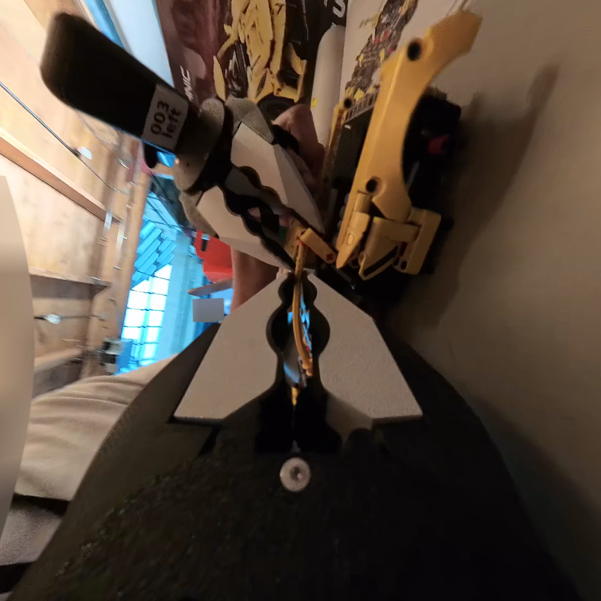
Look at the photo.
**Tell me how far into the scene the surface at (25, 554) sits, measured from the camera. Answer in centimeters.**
Estimated at 18.7cm.

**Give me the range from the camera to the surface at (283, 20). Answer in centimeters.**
That's 34.2cm.

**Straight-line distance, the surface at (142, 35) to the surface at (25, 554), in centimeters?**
Roughly 587.4cm.

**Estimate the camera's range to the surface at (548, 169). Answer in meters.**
Maybe 0.086m.

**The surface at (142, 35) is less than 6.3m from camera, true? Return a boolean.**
True

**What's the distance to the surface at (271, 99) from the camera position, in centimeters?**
44.7cm, roughly.

